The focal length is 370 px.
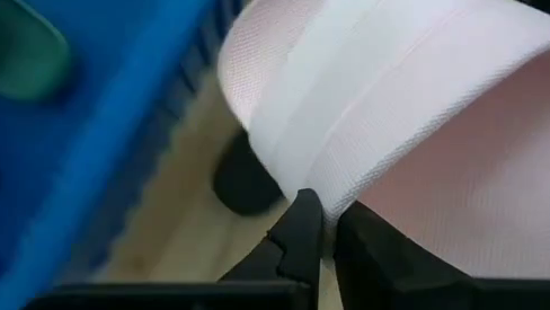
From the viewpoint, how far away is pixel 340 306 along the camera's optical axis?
393 mm

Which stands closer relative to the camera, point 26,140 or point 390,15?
point 390,15

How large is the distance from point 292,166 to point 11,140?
1.170 ft

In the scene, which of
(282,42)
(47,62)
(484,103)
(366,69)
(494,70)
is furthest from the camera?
(47,62)

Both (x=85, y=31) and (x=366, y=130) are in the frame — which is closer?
(x=366, y=130)

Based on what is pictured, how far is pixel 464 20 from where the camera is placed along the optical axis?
0.09 meters

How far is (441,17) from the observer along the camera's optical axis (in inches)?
3.69

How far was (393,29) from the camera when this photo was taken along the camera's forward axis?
4.05 inches

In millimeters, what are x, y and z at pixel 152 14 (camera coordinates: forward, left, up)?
(380, 127, 147)

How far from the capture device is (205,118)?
38.8 cm

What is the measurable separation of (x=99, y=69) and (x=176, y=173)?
0.13 meters

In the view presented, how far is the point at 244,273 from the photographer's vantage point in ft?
0.20

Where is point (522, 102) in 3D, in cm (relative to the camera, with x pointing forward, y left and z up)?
(12.0, -8.5, 1.8)

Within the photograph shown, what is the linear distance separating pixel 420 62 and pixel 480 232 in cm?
8.1

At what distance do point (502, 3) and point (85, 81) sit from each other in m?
0.38

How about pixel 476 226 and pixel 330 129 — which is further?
pixel 476 226

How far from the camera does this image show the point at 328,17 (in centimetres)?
13.0

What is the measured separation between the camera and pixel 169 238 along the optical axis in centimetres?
37.9

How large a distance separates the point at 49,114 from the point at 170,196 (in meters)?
0.14

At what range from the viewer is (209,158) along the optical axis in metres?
0.39

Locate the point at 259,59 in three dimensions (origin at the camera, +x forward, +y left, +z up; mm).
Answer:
(169, 7, 45)

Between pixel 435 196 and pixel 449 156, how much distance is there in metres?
0.02

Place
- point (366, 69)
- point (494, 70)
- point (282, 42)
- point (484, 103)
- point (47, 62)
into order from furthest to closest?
point (47, 62) → point (282, 42) → point (484, 103) → point (366, 69) → point (494, 70)
